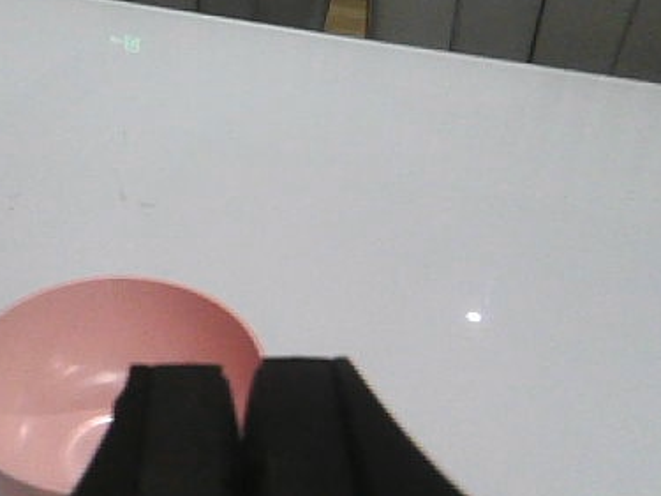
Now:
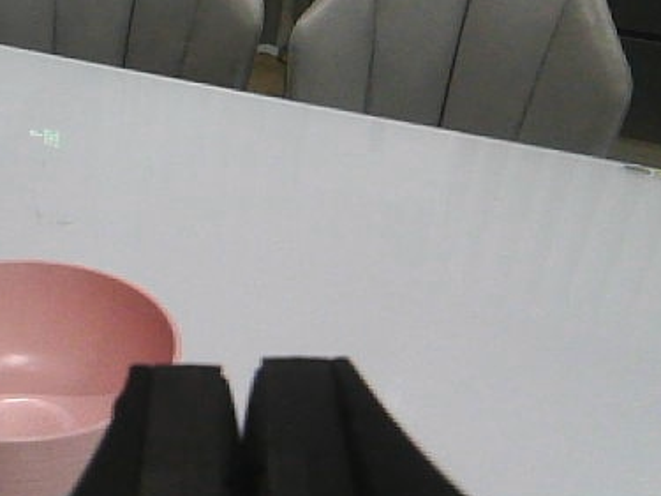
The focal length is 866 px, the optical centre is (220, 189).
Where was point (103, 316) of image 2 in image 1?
[188, 330]
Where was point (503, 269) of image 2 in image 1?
[601, 237]
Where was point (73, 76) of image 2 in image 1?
[149, 28]
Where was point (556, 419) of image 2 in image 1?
[655, 417]
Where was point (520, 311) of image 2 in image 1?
[619, 288]
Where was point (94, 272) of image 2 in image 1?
[178, 287]
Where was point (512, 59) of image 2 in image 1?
out of view
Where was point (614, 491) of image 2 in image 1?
out of view
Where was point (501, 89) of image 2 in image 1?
[602, 1]
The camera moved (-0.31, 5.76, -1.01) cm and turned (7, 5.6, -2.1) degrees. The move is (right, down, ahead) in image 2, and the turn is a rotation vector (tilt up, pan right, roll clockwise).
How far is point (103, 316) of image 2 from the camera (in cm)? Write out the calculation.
In image 1: (188, 330)
Lens distortion: small
Without the rotation = (188, 330) rotated by (-7, -5.6, 2.1) degrees = (93, 440)
Shift in y = 440 - 316 = 124 px
Pixels from centre = 440 - 189 = 251 px
Depth = (focal length · move down - pixels from centre · move ahead) / shift = (866 · 5.76 - 251 · (-1.01)) / 124 = (4988.16 - (-253.51)) / 124 = 5241.67 / 124 = 42.3 cm
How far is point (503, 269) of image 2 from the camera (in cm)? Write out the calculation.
In image 1: (601, 237)
Lens distortion: small
Without the rotation = (601, 237) rotated by (-7, -5.6, 2.1) degrees = (505, 353)
Shift in y = 353 - 269 = 84 px
Pixels from centre = 353 - 189 = 164 px
Depth = (focal length · move down - pixels from centre · move ahead) / shift = (866 · 5.76 - 164 · (-1.01)) / 84 = (4988.16 - (-165.64)) / 84 = 5153.8 / 84 = 61.4 cm
